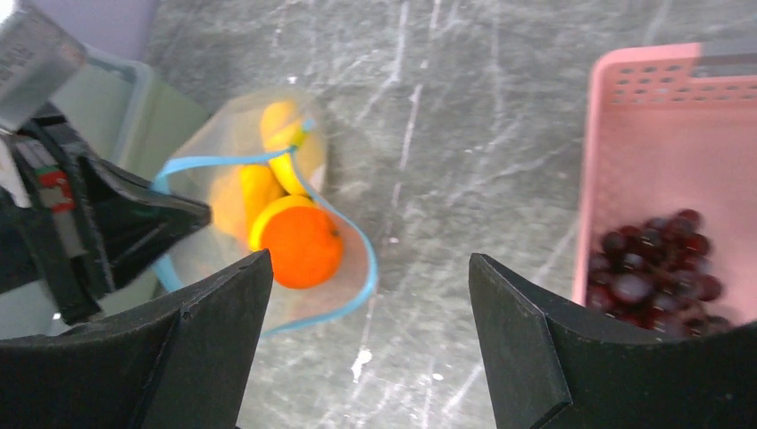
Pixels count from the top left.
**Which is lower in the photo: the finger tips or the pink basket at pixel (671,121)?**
the finger tips

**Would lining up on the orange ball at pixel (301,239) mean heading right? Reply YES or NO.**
NO

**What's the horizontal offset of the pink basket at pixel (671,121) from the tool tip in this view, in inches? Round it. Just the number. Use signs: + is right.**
10

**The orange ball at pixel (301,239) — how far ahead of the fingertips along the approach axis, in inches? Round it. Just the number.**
5

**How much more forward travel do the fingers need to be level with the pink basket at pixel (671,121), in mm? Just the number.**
194

